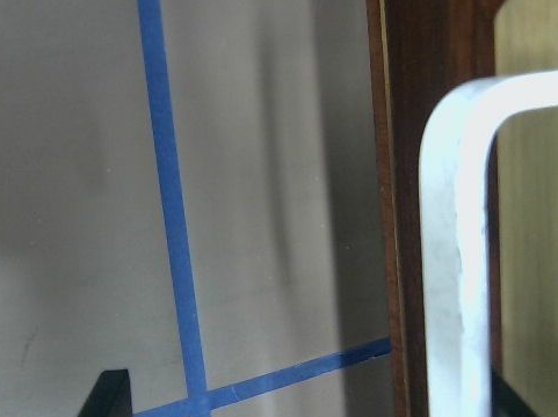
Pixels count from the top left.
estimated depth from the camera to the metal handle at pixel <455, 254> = 130 millimetres
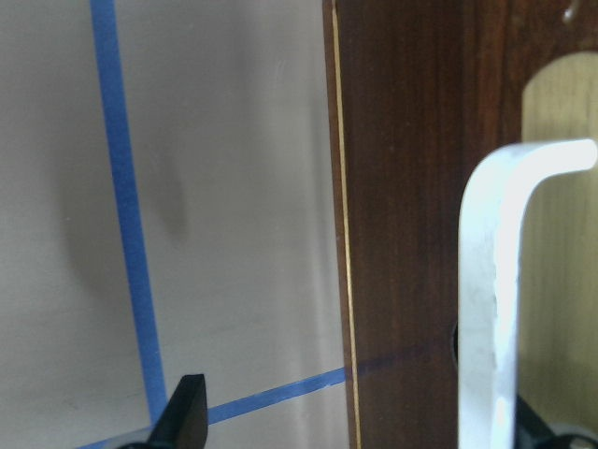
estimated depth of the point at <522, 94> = 134 millimetres
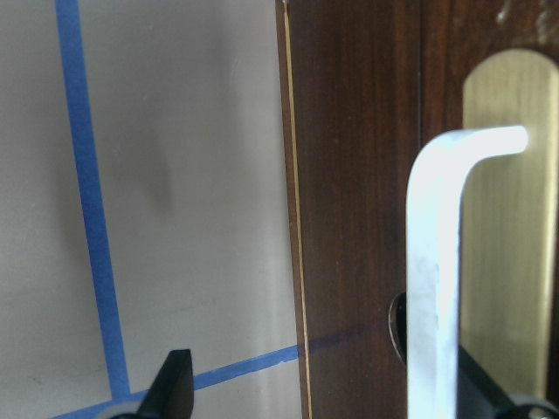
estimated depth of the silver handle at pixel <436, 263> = 107 millimetres
